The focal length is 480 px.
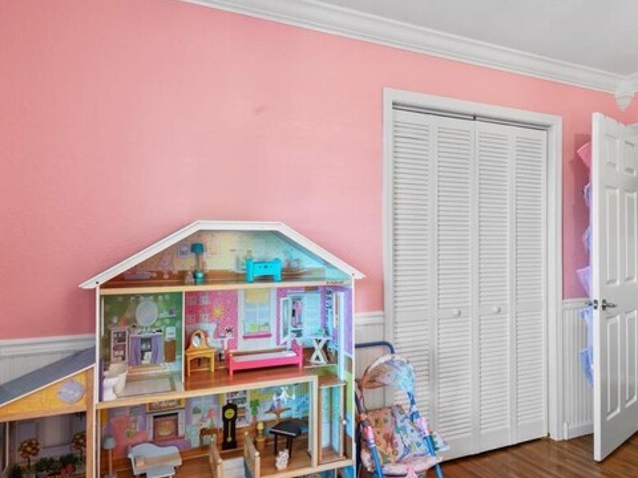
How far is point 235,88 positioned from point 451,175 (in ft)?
4.43

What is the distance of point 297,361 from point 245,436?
15.9 inches

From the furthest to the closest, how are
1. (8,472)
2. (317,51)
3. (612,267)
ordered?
(612,267) > (317,51) > (8,472)

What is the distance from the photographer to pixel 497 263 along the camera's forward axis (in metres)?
2.98

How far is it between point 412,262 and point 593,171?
125cm

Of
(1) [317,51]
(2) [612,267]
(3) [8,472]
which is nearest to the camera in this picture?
(3) [8,472]

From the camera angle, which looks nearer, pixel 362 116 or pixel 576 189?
pixel 362 116

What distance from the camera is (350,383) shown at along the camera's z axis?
6.86 ft

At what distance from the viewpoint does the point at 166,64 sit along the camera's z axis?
2.19 m

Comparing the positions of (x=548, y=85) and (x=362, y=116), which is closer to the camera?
(x=362, y=116)

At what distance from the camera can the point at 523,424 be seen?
3.07m

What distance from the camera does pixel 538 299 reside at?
3.13m

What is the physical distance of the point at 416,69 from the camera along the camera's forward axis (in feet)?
8.94

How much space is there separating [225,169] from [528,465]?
2435 millimetres

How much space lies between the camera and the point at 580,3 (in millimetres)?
2287

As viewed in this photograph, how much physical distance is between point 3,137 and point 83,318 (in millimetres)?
773

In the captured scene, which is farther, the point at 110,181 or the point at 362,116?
the point at 362,116

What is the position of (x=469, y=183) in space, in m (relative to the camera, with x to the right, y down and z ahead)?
(0.93, -0.34, 2.88)

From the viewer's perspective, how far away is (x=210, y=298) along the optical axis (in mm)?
2189

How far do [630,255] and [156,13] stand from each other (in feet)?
10.7

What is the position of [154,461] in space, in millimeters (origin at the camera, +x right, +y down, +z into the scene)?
(-653, 891, 1964)

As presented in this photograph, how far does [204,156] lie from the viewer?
224 cm

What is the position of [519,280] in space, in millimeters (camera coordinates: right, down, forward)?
(1316, 275, 3056)
